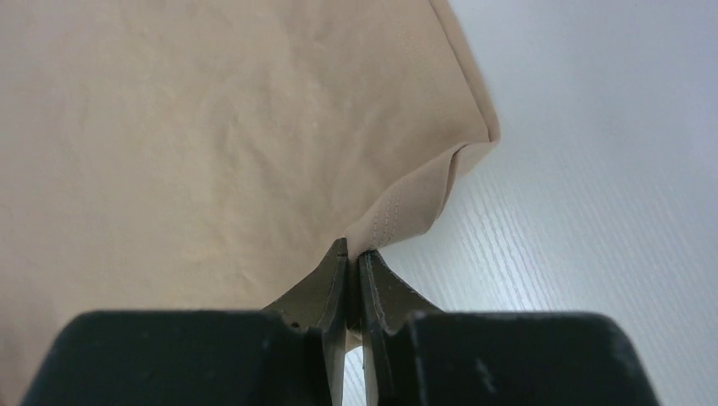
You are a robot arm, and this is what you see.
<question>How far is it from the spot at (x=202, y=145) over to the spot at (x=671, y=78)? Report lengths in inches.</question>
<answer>10.7 inches</answer>
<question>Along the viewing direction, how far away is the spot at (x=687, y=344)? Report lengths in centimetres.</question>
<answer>18.7 centimetres</answer>
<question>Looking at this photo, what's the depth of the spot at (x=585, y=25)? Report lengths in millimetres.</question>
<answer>191 millimetres</answer>
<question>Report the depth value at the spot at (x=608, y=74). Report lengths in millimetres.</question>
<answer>190 millimetres</answer>
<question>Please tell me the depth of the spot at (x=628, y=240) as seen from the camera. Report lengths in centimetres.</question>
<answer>19.1 centimetres</answer>
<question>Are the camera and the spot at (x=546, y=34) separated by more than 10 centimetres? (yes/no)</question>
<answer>yes</answer>
